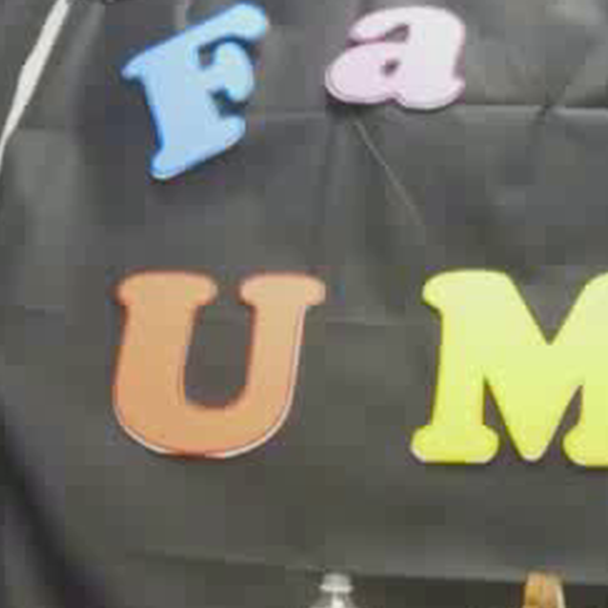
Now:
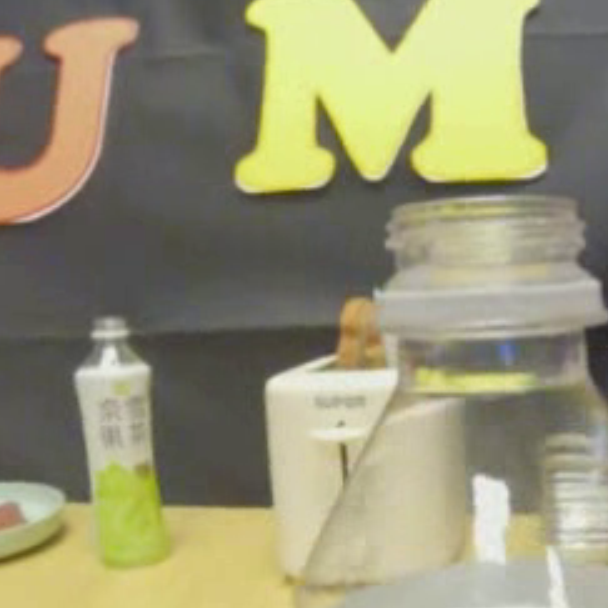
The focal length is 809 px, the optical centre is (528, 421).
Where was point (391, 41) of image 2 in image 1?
[548, 332]
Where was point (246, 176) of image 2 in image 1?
[422, 445]
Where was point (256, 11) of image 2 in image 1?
[432, 290]
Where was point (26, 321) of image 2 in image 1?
[219, 545]
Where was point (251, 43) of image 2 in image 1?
[428, 321]
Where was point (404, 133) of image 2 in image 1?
[557, 420]
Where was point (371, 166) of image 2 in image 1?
[529, 447]
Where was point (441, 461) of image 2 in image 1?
moved
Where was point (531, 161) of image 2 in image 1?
out of view
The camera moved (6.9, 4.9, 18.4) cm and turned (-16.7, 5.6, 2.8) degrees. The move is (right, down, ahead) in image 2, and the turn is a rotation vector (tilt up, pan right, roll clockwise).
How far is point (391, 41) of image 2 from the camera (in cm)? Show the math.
Match in image 1: (548, 332)
Lens distortion: too large to triangulate
Estimated depth ≈ 78.8 cm
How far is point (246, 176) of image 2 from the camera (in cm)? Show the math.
Match in image 1: (422, 445)
Lens distortion: too large to triangulate
Estimated depth ≈ 79.9 cm
